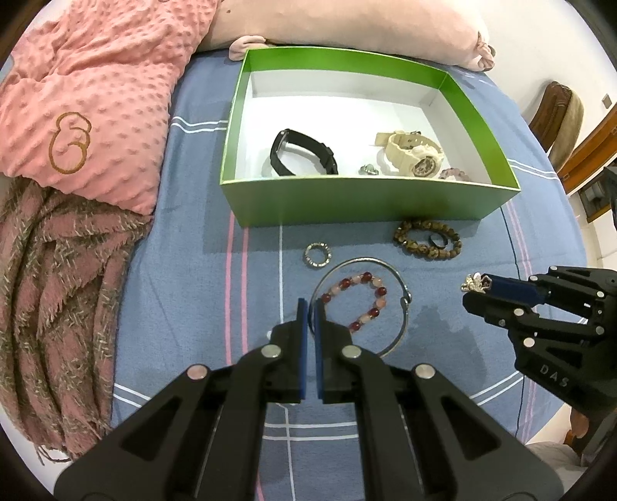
Estimate, in the real 3D scene, the distance from the spot at pixel (215, 154) to the spot at pixel (235, 170). A rough figure will do.
8 centimeters
Are the camera and the spot at pixel (194, 388) separated by more than 10 centimeters? True or false?
false
What's the camera depth reading for the spot at pixel (235, 170)? A rough figure will do.
18 centimeters
Which has more distance from the camera: the spot at pixel (458, 144) or the spot at pixel (501, 197)?
the spot at pixel (458, 144)
